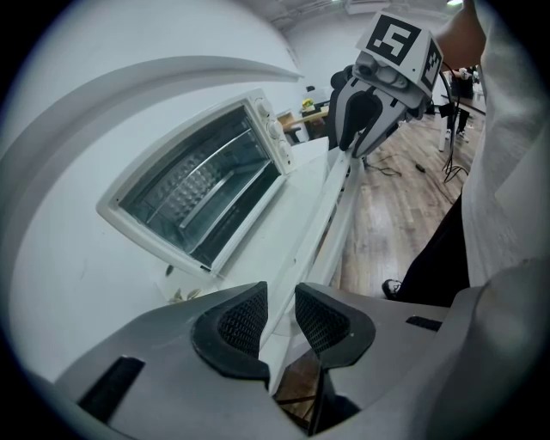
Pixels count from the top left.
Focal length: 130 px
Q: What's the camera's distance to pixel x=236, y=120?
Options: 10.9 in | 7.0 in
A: 10.9 in
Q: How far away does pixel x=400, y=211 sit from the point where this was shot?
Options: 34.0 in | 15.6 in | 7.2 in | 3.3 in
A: 34.0 in
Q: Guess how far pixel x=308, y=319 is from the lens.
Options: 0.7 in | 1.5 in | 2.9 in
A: 2.9 in
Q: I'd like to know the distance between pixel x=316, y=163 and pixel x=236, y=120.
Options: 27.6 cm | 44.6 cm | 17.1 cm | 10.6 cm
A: 27.6 cm
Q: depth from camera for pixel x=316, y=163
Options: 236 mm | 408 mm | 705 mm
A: 408 mm
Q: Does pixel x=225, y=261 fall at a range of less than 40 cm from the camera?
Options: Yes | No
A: Yes
